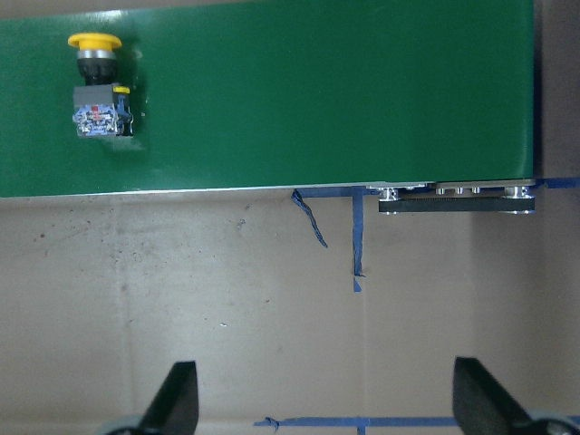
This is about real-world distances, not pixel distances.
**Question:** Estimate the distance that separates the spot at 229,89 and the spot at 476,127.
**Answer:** The straight-line distance between the spot at 229,89 and the spot at 476,127 is 20.2 centimetres.

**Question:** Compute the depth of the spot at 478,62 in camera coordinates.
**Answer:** From the viewpoint of this photo, the spot at 478,62 is 33.4 centimetres away.

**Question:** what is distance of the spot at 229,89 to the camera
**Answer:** The distance from the camera to the spot at 229,89 comes out to 34.8 centimetres.

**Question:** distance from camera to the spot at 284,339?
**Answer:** The depth of the spot at 284,339 is 43.7 centimetres.

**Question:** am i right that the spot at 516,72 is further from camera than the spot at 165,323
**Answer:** No.

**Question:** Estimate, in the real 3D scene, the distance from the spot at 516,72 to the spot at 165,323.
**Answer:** The straight-line distance between the spot at 516,72 and the spot at 165,323 is 40.1 centimetres.

